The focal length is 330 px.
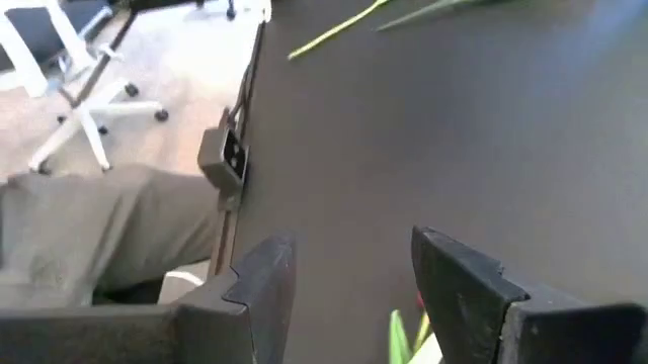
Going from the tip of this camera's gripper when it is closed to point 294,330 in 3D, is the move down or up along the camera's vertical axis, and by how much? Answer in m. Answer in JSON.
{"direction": "down", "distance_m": 0.097}

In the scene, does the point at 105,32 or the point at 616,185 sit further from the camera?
the point at 105,32

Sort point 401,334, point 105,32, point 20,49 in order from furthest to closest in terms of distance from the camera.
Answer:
point 105,32, point 20,49, point 401,334

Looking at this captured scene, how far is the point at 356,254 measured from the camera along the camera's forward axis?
28.5 centimetres

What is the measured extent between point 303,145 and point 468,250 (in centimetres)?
29.7

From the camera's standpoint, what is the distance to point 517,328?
0.189 ft

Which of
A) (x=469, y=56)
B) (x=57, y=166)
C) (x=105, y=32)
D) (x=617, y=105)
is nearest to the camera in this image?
(x=617, y=105)

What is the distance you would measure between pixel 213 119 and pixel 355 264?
5.421 feet

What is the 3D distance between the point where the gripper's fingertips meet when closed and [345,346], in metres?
0.171

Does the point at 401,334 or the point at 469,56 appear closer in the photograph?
the point at 401,334

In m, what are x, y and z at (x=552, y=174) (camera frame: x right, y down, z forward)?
(0.204, -0.008, 0.301)

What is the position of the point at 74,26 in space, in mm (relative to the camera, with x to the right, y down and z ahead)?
(-1187, -724, 1510)

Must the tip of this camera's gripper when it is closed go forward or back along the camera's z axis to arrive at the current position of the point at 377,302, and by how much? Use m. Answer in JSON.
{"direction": "forward", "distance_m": 0.151}

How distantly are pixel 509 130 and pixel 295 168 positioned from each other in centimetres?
22.5

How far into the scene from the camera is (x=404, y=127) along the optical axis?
1.184 ft

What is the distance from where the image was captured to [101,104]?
1852mm

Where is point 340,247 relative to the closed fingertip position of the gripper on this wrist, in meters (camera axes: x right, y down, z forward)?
(-0.002, 0.038, 0.182)

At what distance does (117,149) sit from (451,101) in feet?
6.089

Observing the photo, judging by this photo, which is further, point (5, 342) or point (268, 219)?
point (268, 219)

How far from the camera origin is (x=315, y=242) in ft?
0.977

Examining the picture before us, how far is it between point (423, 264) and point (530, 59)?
0.406 metres

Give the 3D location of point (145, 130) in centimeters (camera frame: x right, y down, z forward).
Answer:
(-100.7, -28.4, 178.0)

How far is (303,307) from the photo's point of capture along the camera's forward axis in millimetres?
266

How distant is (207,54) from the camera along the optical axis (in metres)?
2.141

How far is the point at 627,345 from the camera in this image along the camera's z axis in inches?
1.56

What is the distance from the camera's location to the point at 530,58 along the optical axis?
1.297 ft

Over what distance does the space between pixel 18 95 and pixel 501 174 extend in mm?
3191
